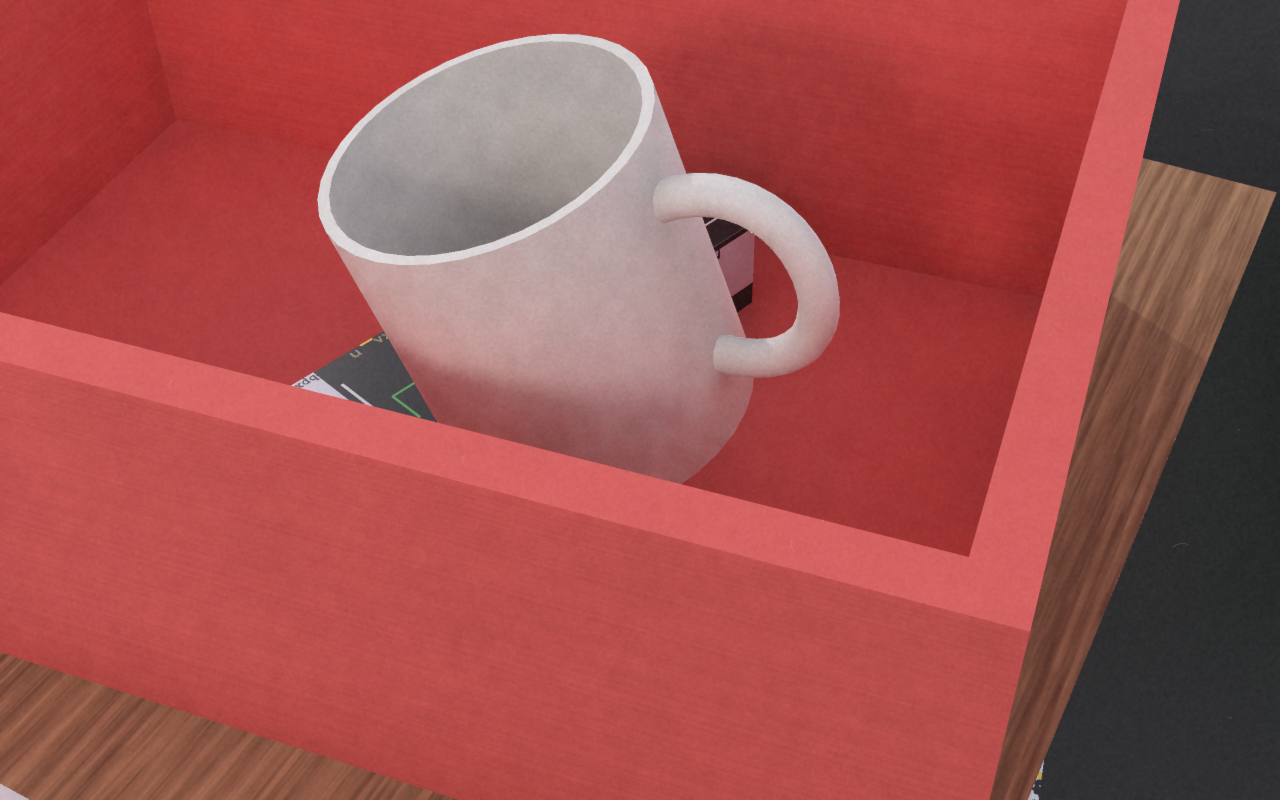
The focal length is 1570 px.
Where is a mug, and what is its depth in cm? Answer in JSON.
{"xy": [579, 287], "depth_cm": 35.3}
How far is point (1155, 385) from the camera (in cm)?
50.8
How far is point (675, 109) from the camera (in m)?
0.539
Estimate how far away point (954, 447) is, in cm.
48.4
